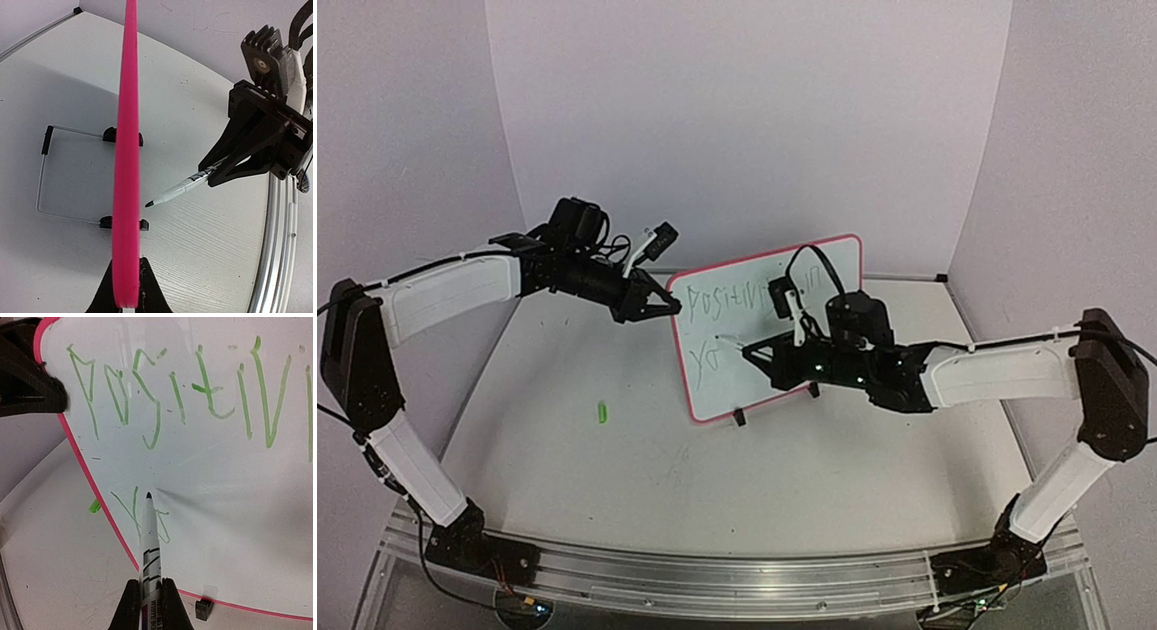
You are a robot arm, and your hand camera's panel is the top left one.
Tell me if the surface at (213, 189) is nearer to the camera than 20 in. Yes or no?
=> Yes.
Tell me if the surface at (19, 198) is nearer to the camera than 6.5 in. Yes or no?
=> No.
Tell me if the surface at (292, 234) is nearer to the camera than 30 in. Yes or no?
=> Yes.
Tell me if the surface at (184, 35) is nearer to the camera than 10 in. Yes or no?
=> No.
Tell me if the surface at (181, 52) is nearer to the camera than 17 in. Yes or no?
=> No.
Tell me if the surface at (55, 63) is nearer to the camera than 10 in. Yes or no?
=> No.
